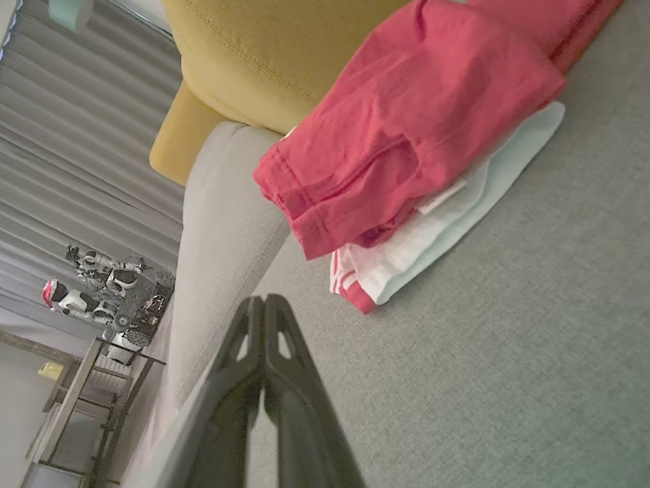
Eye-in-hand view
The garment at <414, 130> or point <202, 268>: which one is farther away from the camera? Point <202, 268>.
How far back from the lens is point <352, 250>? A rough figure will do. Write numbers in words. Twenty-eight centimetres.
How far from the camera would you say point <506, 136> is? A rough figure will do. Write numbers in words. Twenty-one centimetres.
The garment at <414, 130> is how far from point <506, 136>? A rough figure will do. Write numbers in words. Four centimetres.
Can you tell how far point <2, 411> is from the camera? A rough figure will do. Write numbers in words. Two hundred fifty-three centimetres.
